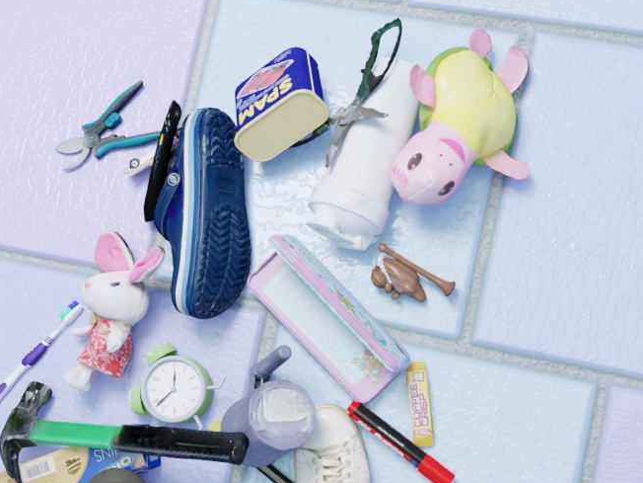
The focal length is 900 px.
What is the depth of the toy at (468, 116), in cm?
104.1
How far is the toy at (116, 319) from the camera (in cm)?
108.4
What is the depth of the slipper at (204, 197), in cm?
108.3
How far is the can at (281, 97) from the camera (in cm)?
107.2
